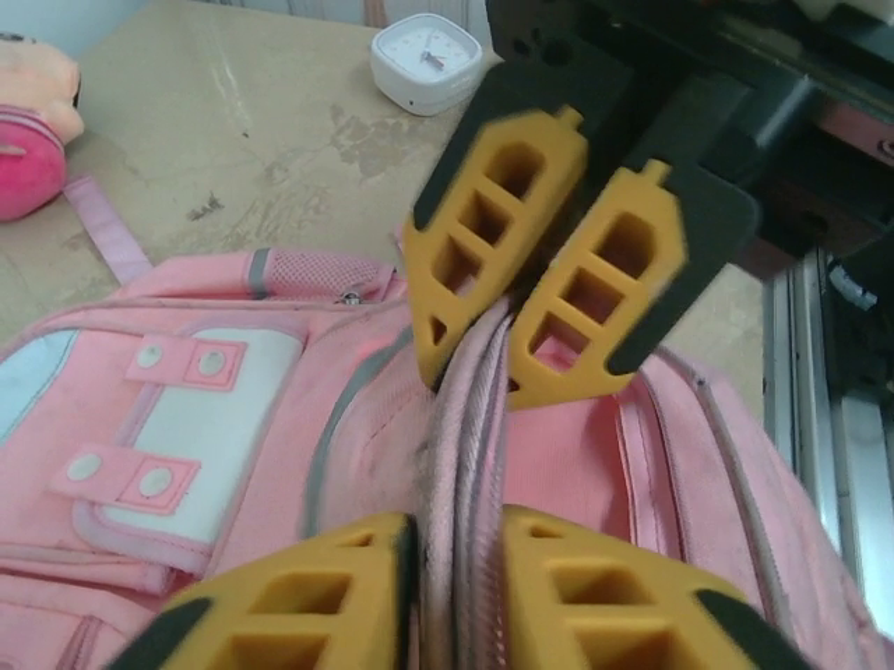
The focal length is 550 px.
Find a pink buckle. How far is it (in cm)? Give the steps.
Location: (126, 478)
Endpoints: (118, 506), (130, 448)
Apparent size = sqrt((130 - 118)**2 + (506 - 448)**2) = 59 px
True size ~ 2.4 cm
Depth = focal length * true size / apparent size = 550 * 2.4 / 59 = 22.4 cm
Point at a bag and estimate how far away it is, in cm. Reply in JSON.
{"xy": [215, 415], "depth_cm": 24.1}
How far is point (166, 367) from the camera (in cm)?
25.9
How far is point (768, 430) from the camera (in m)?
0.33
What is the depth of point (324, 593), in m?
0.07
